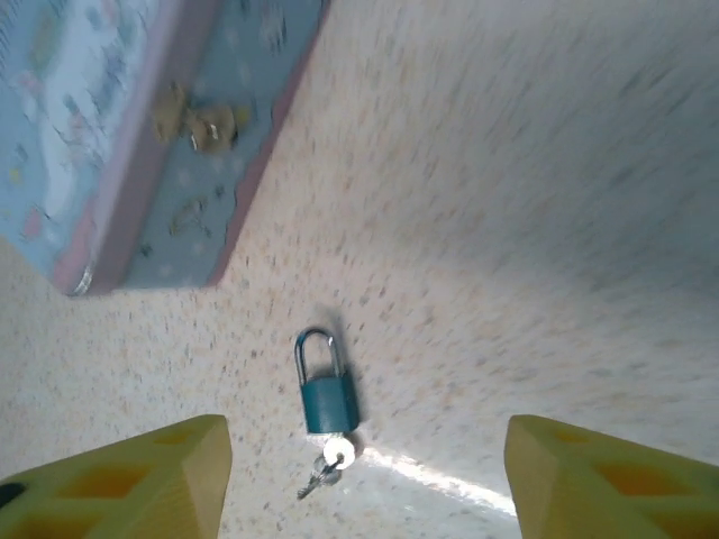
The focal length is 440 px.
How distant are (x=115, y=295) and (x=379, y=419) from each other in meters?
0.199

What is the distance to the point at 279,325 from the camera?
0.221m

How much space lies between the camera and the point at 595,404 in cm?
15.4

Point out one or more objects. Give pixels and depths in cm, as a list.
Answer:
- table (539, 225): 16.4 cm
- padlock (327, 401): 19.3 cm
- key (334, 455): 20.3 cm

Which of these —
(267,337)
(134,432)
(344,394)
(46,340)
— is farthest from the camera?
(46,340)

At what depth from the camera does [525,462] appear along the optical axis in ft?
0.276

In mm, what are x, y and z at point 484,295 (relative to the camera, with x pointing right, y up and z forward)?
(49, -9, 173)

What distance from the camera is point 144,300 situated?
272 millimetres

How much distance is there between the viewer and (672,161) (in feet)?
0.473

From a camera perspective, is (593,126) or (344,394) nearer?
(593,126)

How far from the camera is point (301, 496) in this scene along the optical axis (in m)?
0.211

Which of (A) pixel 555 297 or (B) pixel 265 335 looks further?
(B) pixel 265 335

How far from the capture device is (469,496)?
174mm

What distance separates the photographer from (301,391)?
0.659 feet

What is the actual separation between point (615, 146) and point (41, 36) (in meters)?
0.241

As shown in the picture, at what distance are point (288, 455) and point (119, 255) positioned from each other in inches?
4.81

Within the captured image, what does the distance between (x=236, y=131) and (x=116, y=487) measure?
0.530 feet

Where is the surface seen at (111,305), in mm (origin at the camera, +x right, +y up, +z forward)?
(-164, -21, 287)
